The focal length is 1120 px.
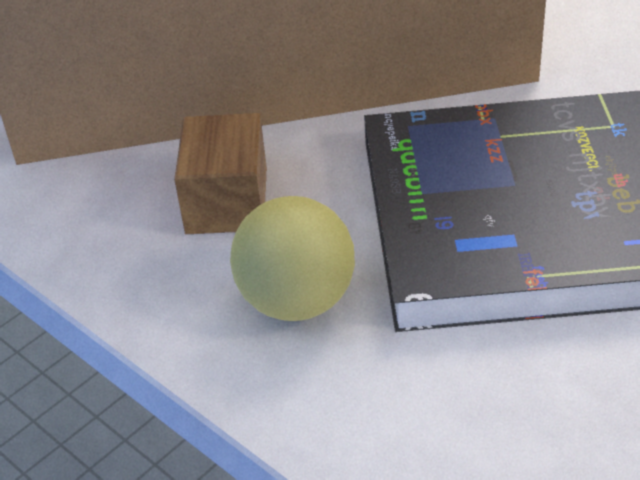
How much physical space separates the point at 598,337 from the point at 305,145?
7.87 inches

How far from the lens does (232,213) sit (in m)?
0.56

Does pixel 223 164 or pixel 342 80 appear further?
pixel 342 80

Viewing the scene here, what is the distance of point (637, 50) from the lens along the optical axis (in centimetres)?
66.3

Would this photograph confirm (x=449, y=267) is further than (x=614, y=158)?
No

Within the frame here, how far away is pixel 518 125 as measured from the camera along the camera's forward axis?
0.58 metres

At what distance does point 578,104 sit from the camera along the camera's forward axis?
1.952 ft

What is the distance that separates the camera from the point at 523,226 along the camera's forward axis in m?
0.53

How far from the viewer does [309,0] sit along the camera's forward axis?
583 millimetres

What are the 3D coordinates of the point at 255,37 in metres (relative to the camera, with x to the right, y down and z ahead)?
(-0.034, -0.107, 0.592)

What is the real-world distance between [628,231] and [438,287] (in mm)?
96

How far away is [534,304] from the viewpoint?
507mm

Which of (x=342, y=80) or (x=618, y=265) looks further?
(x=342, y=80)

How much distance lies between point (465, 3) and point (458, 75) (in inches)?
1.82

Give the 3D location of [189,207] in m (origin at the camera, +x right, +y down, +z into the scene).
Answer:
(-0.065, -0.016, 0.554)

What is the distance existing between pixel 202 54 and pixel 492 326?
0.702 feet

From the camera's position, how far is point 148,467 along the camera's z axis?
1.40m
